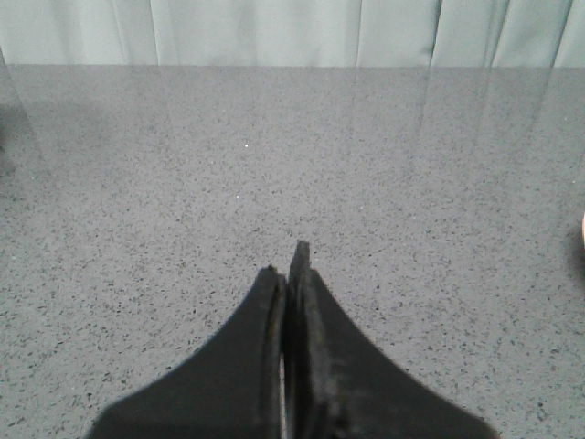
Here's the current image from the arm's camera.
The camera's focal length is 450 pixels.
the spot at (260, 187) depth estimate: 16.6 in.
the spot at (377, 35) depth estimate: 27.7 in.
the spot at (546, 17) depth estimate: 26.8 in.
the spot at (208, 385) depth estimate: 2.5 in.
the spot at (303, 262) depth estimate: 4.5 in.
